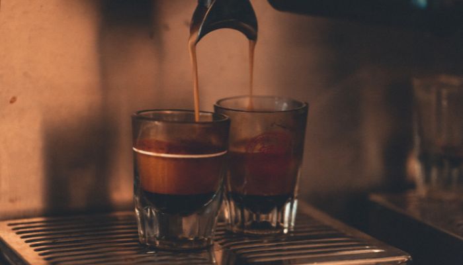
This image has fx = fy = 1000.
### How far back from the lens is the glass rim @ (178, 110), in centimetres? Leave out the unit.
55.3

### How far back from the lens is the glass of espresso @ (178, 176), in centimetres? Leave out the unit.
51.4

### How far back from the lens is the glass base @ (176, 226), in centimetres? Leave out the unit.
52.6

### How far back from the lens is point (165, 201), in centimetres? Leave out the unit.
52.0

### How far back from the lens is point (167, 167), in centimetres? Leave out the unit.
51.4

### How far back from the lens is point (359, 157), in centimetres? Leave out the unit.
68.7

